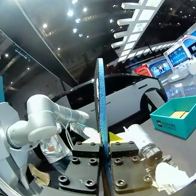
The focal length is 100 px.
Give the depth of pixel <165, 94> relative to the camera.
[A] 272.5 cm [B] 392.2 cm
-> [A]
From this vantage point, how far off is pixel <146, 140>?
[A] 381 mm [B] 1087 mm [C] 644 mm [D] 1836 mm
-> [A]
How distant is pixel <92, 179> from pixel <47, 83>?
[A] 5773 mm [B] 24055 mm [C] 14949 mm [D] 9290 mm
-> [A]
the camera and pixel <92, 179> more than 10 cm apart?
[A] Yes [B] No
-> [B]
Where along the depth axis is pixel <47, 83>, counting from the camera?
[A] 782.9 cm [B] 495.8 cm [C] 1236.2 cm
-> [B]
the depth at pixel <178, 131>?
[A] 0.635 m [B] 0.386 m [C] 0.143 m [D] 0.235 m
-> [B]
